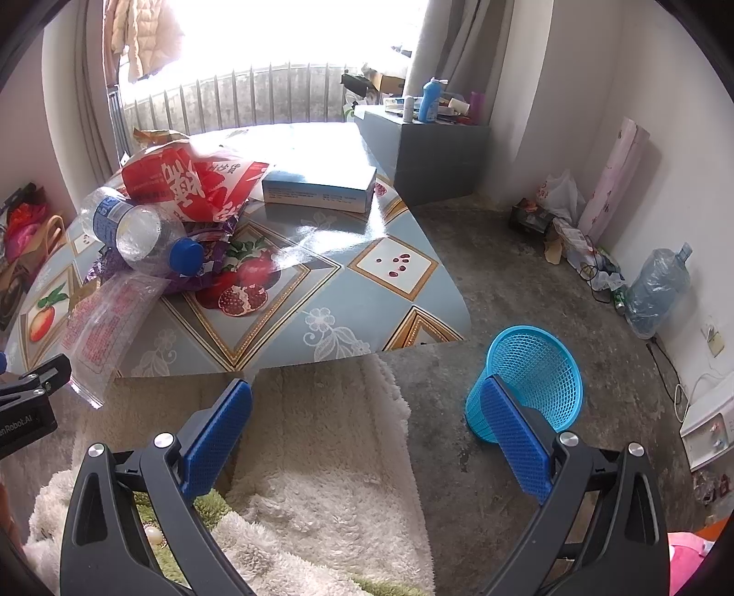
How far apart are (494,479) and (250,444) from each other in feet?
2.021

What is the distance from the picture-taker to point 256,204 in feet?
1.067

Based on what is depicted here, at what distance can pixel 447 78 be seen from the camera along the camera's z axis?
1.075m

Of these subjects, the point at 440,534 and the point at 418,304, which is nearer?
the point at 418,304

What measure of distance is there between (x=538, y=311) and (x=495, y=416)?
989 millimetres

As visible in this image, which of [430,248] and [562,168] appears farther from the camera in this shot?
[562,168]

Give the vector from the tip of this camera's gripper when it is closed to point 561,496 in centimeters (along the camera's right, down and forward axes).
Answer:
(4.5, 0.8, -8.7)

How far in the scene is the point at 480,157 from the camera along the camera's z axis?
3.944 feet

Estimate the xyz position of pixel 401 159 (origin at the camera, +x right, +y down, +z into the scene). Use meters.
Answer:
(0.149, -0.566, 1.005)

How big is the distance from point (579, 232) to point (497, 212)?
0.459 metres

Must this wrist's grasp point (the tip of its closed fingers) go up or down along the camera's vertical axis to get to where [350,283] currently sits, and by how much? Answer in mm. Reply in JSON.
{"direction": "up", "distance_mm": 54}

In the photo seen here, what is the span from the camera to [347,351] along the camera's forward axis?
0.205 m

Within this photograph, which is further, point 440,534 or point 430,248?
point 440,534

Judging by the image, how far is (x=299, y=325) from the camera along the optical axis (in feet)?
0.706

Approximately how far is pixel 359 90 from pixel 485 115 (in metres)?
0.887

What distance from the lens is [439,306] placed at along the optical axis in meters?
0.240

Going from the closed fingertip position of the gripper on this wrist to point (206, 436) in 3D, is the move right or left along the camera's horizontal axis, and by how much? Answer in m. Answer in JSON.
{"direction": "left", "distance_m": 0.049}

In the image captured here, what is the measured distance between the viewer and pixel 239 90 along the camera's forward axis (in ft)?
5.315

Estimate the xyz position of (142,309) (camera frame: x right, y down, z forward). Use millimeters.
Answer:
(-211, 6, 209)

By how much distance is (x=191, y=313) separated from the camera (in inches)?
8.40

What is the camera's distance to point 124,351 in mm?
180

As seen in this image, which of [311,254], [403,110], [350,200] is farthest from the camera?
[403,110]

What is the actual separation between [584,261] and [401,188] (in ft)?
3.033

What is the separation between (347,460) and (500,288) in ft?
3.015

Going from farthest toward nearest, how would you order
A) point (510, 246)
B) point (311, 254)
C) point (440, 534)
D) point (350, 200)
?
point (510, 246) → point (440, 534) → point (350, 200) → point (311, 254)

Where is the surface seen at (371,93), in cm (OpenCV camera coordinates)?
(5.0, -137.3, 147.7)

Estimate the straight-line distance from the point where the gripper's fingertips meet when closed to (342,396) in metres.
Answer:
0.140
